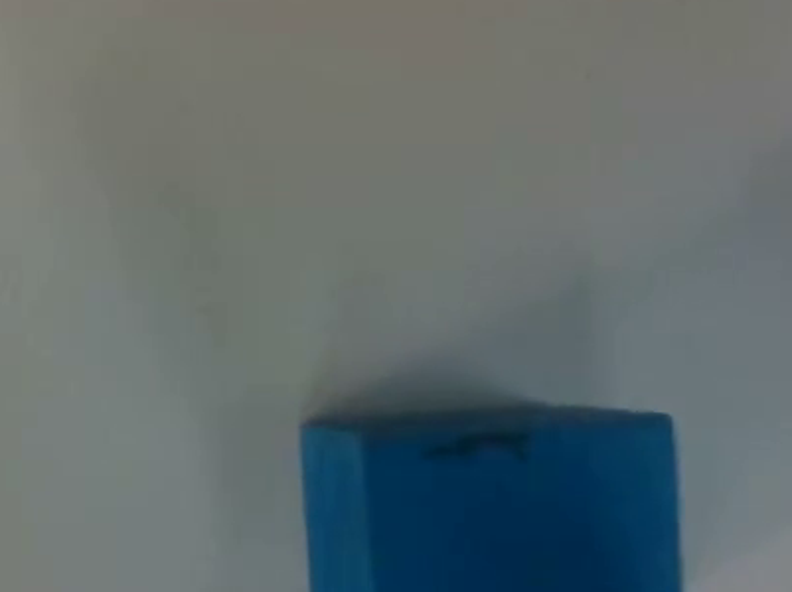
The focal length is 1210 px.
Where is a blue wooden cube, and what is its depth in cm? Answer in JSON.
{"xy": [492, 573], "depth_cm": 18.6}
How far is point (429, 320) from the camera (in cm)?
23.2
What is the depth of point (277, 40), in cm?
22.7
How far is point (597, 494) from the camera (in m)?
0.19
